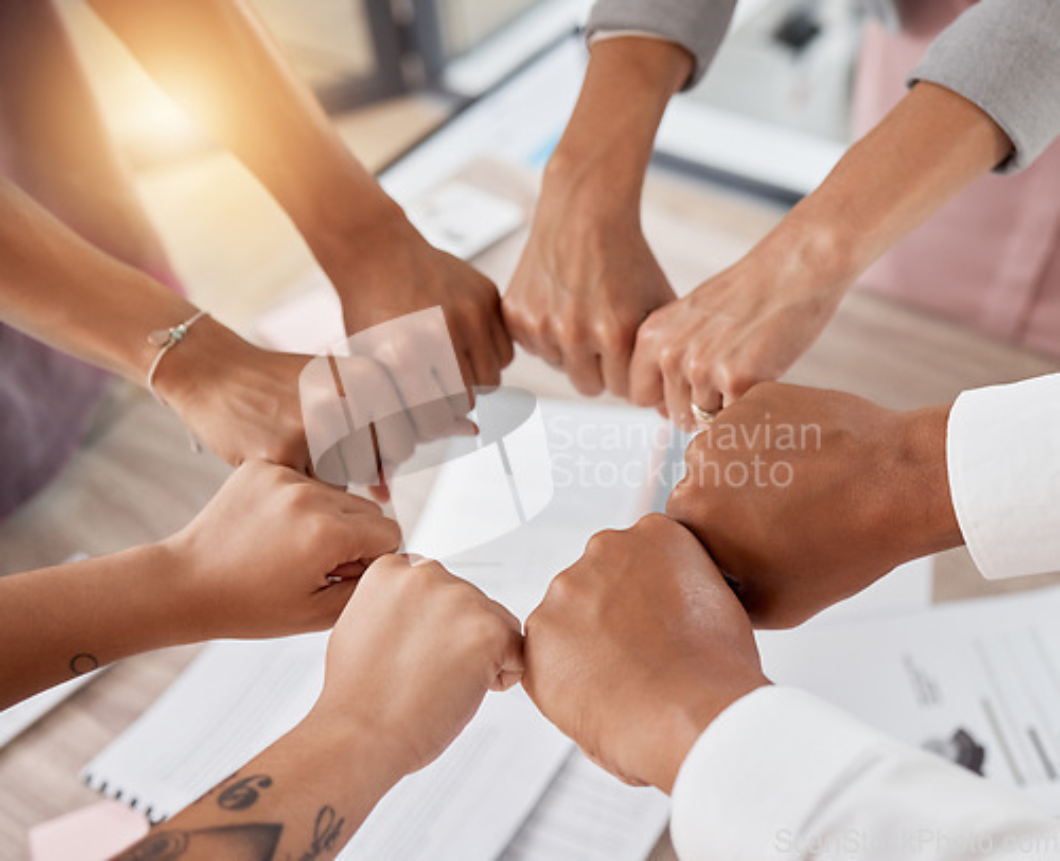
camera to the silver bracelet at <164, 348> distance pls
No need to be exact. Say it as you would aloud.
twenty-eight inches
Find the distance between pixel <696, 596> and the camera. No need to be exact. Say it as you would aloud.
twenty-three inches
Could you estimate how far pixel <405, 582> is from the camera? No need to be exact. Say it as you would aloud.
twenty-four inches
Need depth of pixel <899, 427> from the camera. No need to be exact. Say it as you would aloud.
twenty-five inches
